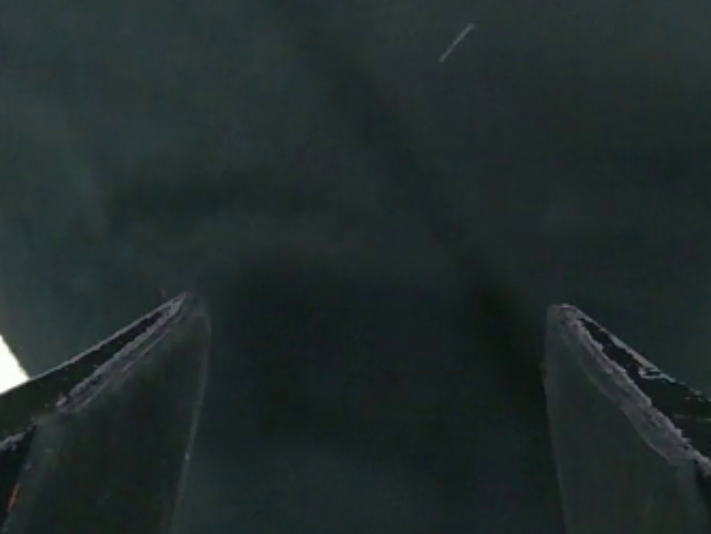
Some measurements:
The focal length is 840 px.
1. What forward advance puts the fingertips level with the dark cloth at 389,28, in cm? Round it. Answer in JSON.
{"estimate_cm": 6}
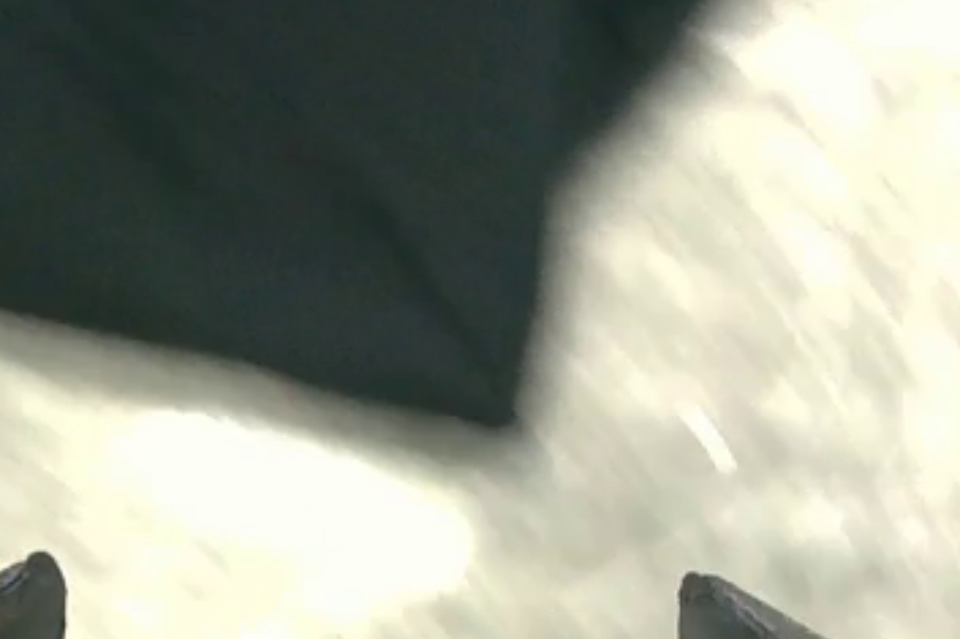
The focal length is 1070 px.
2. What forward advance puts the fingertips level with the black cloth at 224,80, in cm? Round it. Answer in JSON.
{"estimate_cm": 19}
